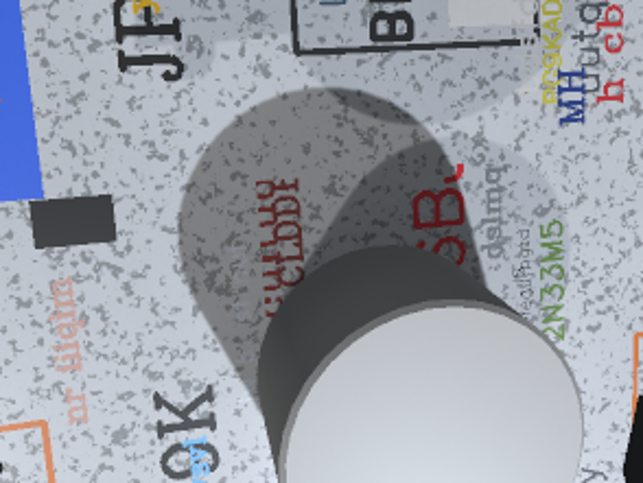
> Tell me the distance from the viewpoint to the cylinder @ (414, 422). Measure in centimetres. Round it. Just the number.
15
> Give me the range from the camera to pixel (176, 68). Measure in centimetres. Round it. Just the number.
17
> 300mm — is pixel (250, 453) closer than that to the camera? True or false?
True.
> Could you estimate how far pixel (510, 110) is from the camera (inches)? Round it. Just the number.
7
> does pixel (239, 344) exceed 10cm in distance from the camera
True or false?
True.
